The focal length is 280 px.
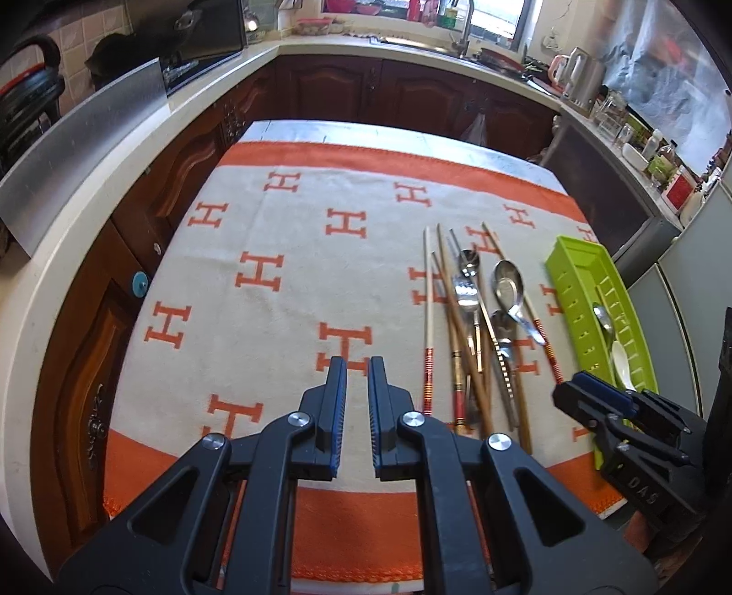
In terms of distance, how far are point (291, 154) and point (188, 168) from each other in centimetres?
20.5

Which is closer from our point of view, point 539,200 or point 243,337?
point 243,337

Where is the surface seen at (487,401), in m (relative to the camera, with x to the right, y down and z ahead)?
(0.112, 0.098, 0.213)

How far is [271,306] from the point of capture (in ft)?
0.821

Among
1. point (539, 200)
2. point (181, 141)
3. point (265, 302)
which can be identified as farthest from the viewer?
point (539, 200)

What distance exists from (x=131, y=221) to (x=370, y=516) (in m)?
0.424

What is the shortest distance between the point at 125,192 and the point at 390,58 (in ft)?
2.881

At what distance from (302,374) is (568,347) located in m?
0.292

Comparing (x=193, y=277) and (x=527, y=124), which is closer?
(x=193, y=277)

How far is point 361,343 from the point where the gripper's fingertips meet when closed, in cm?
11.1

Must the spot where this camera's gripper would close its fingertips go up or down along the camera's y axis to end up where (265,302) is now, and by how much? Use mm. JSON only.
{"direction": "up", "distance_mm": 22}

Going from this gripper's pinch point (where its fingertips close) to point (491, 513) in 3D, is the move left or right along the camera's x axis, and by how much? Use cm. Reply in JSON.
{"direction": "right", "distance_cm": 3.4}

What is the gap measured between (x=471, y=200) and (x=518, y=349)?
22.6cm

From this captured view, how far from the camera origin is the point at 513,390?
8.72 inches

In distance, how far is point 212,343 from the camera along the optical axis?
0.734 feet

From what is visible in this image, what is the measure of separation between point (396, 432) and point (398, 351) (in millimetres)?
166

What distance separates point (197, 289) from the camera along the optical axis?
0.250 m

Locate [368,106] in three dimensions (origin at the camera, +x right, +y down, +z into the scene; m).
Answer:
(0.036, -0.645, 0.857)

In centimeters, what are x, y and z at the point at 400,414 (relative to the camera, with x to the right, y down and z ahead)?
(1.3, 3.9, 8.0)

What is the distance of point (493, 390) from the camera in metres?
0.226

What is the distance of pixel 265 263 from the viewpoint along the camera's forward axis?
276 millimetres

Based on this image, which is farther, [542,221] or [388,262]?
[542,221]

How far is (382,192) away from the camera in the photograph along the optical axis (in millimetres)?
356

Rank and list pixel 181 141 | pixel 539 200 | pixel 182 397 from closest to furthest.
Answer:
pixel 182 397 → pixel 181 141 → pixel 539 200

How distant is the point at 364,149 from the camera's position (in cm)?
41.5

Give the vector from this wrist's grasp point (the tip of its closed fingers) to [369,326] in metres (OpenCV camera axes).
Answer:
(0.010, -0.001, 0.120)

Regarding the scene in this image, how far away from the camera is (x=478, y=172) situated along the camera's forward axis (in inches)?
16.65
